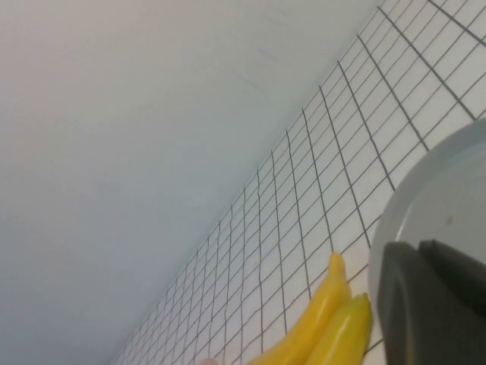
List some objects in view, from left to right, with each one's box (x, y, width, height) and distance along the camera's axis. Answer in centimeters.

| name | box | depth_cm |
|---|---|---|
| yellow banana | [248, 253, 103, 112] | 44.4 |
| yellow banana | [305, 294, 66, 71] | 39.5 |
| white plate | [368, 119, 118, 190] | 39.9 |

